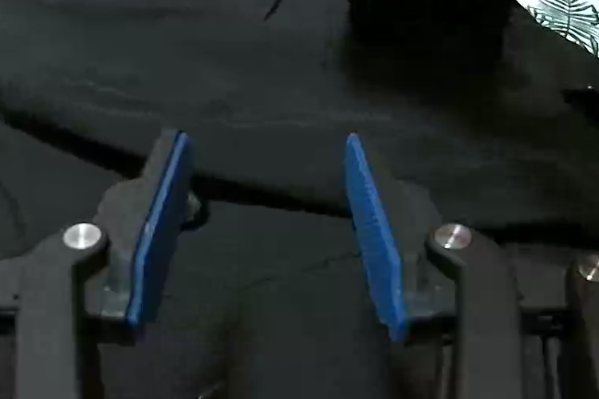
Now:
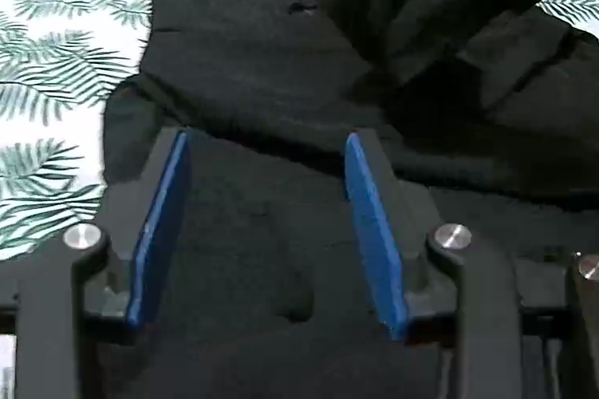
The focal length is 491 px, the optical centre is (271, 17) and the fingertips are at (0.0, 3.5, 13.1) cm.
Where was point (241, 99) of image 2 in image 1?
[45, 79]
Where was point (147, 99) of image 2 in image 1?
out of view
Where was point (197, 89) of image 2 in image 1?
out of view
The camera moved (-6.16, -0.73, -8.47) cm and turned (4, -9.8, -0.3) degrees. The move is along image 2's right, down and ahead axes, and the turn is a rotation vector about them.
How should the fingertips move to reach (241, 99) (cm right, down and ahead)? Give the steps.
In image 1: (45, 79)
Lens distortion: too large to triangulate
Depth by eye: about 35.5 cm
Right of the camera = (x - centre x) * depth / focal length = (241 - 271) * 35.5 / 491 = -2.2 cm
Down from the camera = (y - centre y) * depth / focal length = (99 - 17) * 35.5 / 491 = 5.9 cm
From the fingertips = (right, down, depth) - fingertips = (-2.2, 5.9, 35.5) - (0.0, 3.5, 13.1) = (-2.2, 2.4, 22.4) cm
Between the fingers? no
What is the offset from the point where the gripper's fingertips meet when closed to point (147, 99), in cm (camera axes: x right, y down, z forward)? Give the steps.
In image 1: out of view, so can't triangulate
Depth by eye: about 36.3 cm
Right of the camera: about -9.4 cm
Down from the camera: about 6.3 cm
From the fingertips = (right, down, depth) - fingertips = (-9.4, 6.3, 36.3) - (0.0, 3.5, 13.1) = (-9.4, 2.8, 23.2) cm
Between the fingers? no
